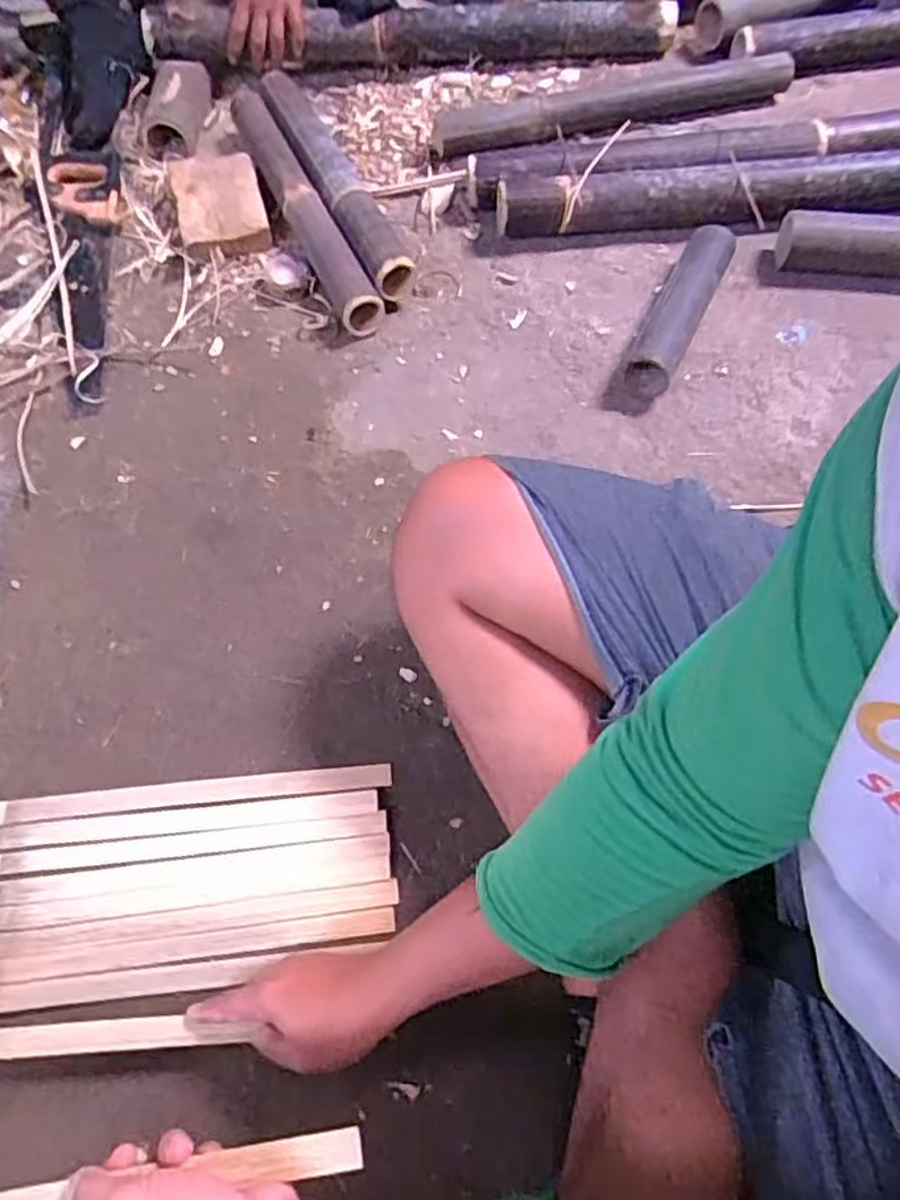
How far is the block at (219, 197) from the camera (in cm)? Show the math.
Edges: (174, 203), (264, 204)
Physical span ≈ 12.9 cm
Apparent span = √((264 - 174)² + (204 - 203)²) = 90 px
Focal length ≈ 740 px
Depth = focal length · physical span / apparent span = 740 · 12.9 / 90 = 106.1 cm
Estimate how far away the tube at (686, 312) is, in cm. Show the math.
Edges: (724, 226), (635, 396)
Physical span ≈ 24.6 cm
Apparent span = √((724 - 635)² + (396 - 226)²) = 192 px
Depth = focal length · physical span / apparent span = 740 · 24.6 / 192 = 94.8 cm
